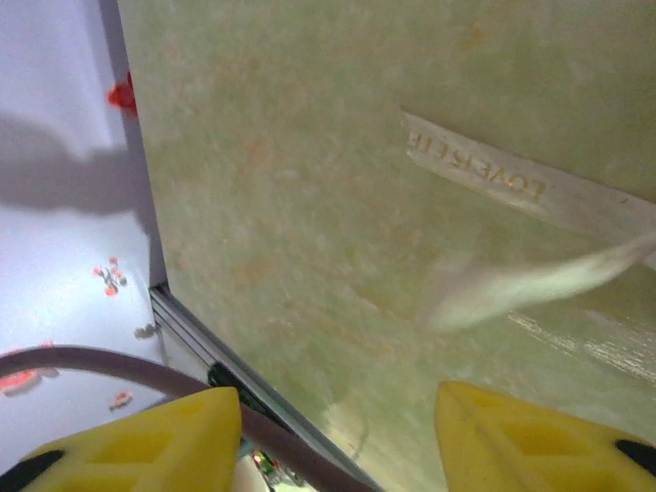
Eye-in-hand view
Operator: What's the camera depth reading for the metal rail at pixel <205, 333>? Report lengths in centimeters. A rough figure will do.
Robot: ~59 cm.
Operator: 100 cm: is point <153, 152> farther than that from the camera?
Robot: No.
Operator: Depth-wise, point <560, 140> or point <528, 305>: which comes first?
Robot: Point <560, 140>.
Operator: What depth does the camera see point <370, 306> at? Report lengths in centimeters. A rough figure will do.
Robot: ~30 cm.
Operator: Determine the distance from the metal rail at pixel <205, 333> to point <560, 140>. Report lengths in centimeters. A rough figure will do.
Robot: ~53 cm.
Operator: Camera distance of point <207, 411>? Report lengths in centimeters. A rough figure will do.
Robot: ~8 cm.
Operator: Depth-wise, which is further back, point <546, 333> or point <393, 287>?
Robot: Point <393, 287>.
